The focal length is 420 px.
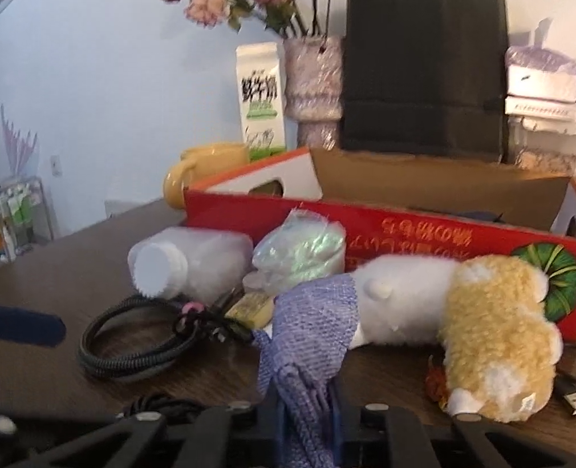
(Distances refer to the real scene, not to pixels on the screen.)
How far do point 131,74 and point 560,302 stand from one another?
47.79 inches

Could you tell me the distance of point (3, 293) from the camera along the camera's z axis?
0.365 meters

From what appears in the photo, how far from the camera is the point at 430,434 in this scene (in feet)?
0.261

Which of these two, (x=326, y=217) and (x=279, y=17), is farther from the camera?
(x=279, y=17)

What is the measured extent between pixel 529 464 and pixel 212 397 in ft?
0.589

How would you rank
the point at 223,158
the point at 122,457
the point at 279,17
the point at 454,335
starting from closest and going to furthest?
the point at 122,457, the point at 454,335, the point at 223,158, the point at 279,17

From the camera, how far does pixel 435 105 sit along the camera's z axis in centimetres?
58.3

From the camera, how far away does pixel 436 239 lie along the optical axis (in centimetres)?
25.6

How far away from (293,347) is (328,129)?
2.046 feet

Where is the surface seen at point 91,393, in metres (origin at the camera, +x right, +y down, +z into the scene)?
(-0.118, 0.091, 0.220)

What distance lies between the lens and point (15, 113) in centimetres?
168.4

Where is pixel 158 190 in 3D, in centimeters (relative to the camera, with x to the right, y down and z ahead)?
(-37.3, -13.2, 119.0)

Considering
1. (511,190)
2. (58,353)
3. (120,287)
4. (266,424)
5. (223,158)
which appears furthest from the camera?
(223,158)

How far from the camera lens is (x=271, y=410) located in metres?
0.100

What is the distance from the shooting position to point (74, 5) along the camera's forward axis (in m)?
1.203

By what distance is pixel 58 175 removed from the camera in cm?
155.9

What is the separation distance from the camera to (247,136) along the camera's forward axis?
0.712 m

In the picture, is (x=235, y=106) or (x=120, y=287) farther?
(x=235, y=106)

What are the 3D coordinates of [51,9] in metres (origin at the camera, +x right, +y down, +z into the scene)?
(-0.919, -0.906, 1.300)

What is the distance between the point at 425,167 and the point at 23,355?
17.34 inches

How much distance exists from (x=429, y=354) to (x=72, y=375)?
225 millimetres

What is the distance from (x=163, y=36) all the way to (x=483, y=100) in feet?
2.736

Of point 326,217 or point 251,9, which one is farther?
point 251,9
